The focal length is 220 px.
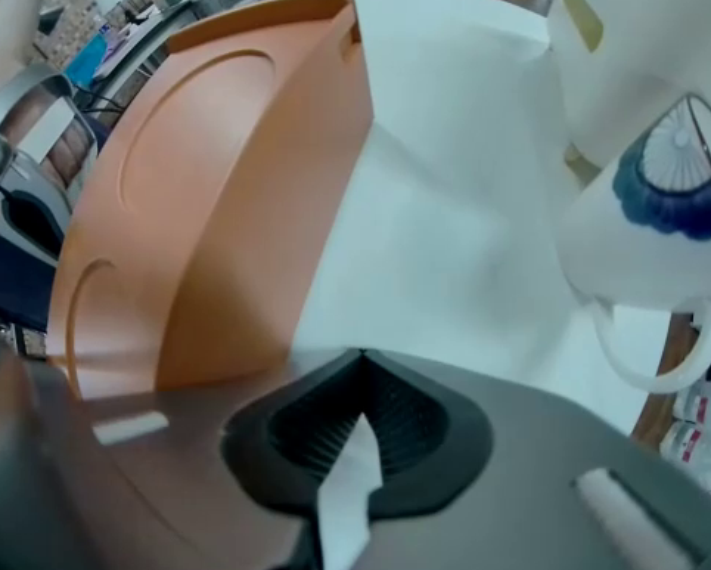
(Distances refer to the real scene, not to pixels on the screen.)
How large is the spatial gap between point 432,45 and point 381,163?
14.3 cm

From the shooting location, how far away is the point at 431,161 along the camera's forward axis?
11.2 centimetres

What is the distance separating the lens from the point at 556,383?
92 millimetres

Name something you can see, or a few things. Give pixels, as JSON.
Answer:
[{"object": "cup", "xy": [680, 189]}, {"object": "box", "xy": [210, 198]}]

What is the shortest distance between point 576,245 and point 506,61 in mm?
169

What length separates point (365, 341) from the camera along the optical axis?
0.366 ft

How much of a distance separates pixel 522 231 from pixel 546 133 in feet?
0.272

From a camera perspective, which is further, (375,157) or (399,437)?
(375,157)

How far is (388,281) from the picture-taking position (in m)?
0.112

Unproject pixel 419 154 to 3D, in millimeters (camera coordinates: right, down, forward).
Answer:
(38, -76, 113)

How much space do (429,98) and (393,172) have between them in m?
0.069

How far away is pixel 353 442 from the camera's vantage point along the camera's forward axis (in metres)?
0.114

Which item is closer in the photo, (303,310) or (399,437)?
(399,437)

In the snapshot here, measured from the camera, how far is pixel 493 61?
108 mm

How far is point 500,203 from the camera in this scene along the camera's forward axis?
10.5 cm

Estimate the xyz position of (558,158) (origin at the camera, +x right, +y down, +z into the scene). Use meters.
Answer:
(0.134, -0.078, 0.098)

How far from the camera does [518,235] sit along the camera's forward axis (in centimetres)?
10.2
